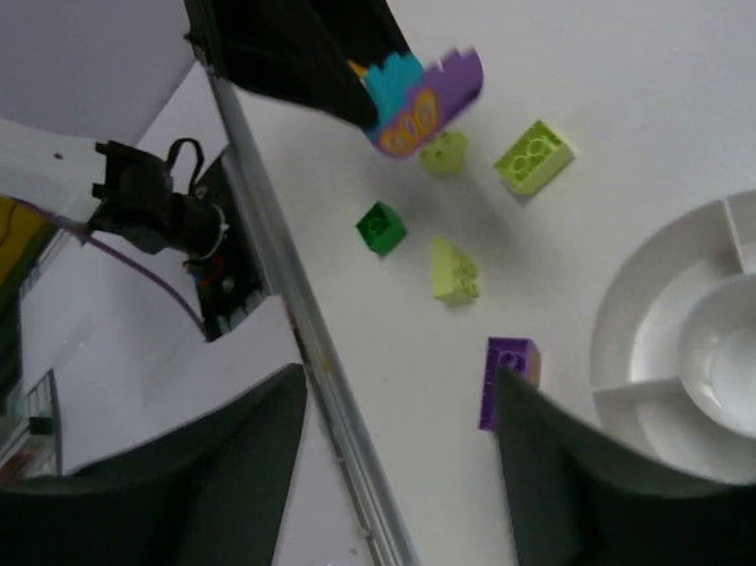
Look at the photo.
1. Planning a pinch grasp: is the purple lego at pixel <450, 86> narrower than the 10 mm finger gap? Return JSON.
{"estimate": false}
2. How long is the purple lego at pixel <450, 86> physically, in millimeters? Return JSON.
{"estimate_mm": 63}
